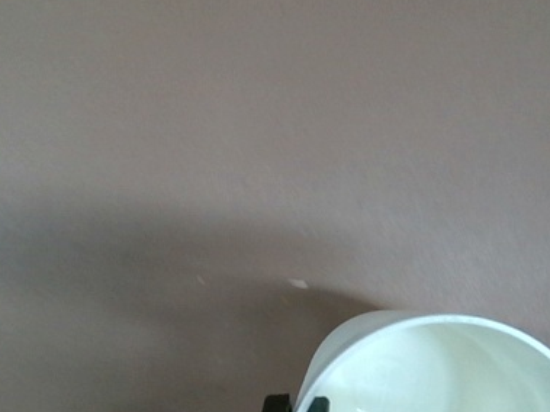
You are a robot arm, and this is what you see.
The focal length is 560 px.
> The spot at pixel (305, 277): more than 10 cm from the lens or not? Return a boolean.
true
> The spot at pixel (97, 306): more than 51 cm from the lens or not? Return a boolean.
false
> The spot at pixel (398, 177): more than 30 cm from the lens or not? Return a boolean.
false
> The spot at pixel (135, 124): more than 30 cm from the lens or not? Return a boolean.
false
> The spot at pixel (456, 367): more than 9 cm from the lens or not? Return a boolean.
true
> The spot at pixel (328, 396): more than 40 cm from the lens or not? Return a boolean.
false
